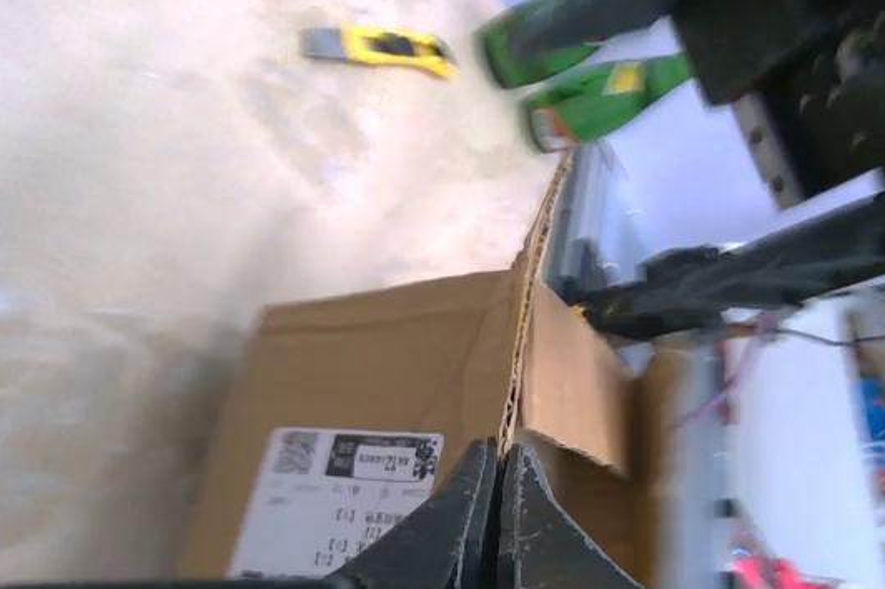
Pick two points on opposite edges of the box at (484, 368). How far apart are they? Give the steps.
True size ≈ 17.4 cm
Edges: (242, 368), (671, 369)
Size in the image = √((671 - 242)² + (369 - 368)²) = 429 px
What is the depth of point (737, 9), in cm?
22.1
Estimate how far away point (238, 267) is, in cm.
31.4
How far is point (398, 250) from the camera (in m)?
0.428
